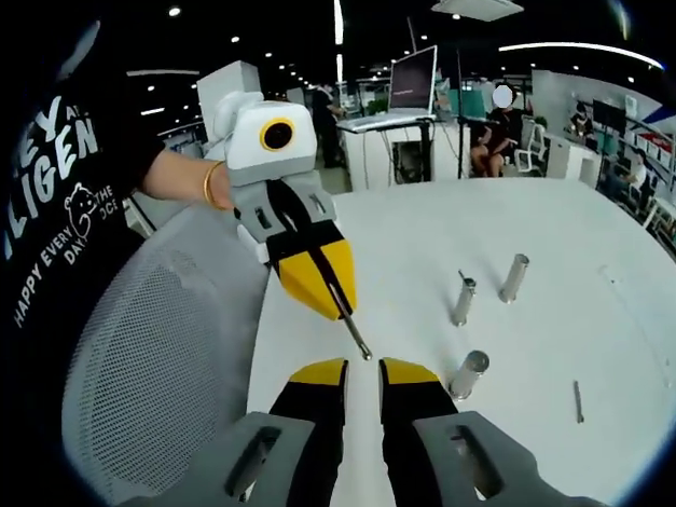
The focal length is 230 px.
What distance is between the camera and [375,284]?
305 mm

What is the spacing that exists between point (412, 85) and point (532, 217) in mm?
571

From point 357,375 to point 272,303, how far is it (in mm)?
161

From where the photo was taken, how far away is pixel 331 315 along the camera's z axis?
13.2 cm

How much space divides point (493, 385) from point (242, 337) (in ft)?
1.085

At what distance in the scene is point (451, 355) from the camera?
0.198 metres

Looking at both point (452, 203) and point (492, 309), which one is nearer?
point (492, 309)

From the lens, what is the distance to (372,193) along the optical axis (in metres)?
0.557

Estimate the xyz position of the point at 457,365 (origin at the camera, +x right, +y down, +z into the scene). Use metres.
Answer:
(0.119, 0.113, 0.187)

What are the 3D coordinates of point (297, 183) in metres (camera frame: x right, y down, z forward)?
(-0.036, -0.060, 0.189)

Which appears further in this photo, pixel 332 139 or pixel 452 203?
pixel 332 139

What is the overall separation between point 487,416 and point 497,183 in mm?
618

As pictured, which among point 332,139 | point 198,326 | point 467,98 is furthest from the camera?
point 332,139

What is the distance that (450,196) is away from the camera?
1.594ft

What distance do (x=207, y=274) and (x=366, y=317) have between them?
22.6 cm

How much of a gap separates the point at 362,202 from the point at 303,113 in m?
0.386

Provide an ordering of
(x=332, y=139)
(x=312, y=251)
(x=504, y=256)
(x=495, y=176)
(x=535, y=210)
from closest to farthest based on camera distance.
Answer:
(x=312, y=251)
(x=504, y=256)
(x=535, y=210)
(x=495, y=176)
(x=332, y=139)

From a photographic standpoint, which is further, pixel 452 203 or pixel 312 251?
pixel 452 203

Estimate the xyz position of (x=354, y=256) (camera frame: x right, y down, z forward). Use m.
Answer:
(0.026, 0.004, 0.364)

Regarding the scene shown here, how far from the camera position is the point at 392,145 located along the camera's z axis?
1.904m

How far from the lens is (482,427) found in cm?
4.2

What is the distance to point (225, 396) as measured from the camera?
24.0 centimetres

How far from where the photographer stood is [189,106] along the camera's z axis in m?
3.102
